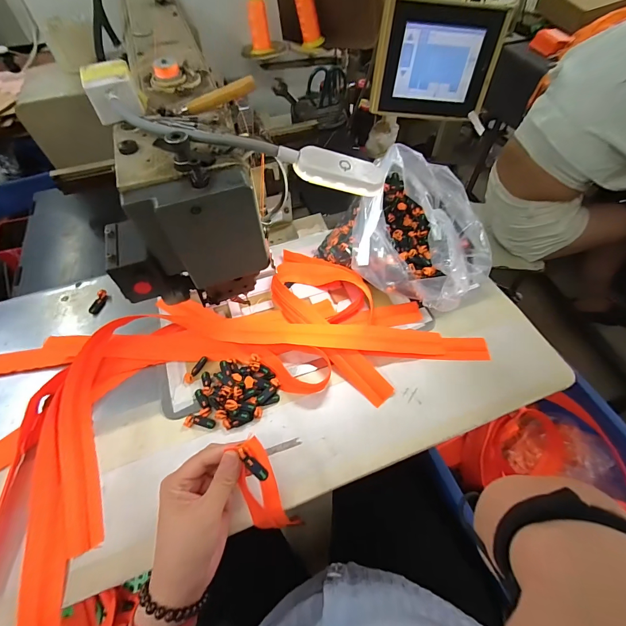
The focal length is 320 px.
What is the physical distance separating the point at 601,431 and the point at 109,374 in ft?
2.675

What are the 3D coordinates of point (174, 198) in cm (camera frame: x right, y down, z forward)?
(-11.1, -9.1, 25.5)

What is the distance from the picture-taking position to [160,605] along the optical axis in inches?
10.10

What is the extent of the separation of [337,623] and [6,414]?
45.0 cm

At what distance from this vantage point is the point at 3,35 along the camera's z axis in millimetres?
1072

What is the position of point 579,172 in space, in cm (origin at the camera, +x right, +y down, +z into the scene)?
(60.9, -32.3, 73.3)

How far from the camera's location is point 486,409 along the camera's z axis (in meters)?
0.387

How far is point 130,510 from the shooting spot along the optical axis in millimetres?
336

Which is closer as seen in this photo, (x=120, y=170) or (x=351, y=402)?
(x=120, y=170)

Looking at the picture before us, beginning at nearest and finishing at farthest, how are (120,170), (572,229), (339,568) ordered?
(120,170) → (339,568) → (572,229)

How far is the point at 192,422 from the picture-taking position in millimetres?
378

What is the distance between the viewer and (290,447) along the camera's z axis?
36.6 centimetres

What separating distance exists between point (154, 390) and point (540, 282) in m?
1.428

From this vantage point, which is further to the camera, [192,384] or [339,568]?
[339,568]

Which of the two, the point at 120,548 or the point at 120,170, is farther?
the point at 120,548

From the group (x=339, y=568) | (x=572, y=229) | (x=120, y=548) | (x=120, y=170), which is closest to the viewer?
(x=120, y=170)

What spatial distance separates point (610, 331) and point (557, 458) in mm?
1017

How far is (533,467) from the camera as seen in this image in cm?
62.2

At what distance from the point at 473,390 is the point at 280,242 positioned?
365 millimetres

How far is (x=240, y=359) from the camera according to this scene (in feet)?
1.375

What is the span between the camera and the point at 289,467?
354mm

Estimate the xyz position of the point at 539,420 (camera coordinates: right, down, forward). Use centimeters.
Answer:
(45.4, 21.5, 64.2)

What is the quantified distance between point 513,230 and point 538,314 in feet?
2.063
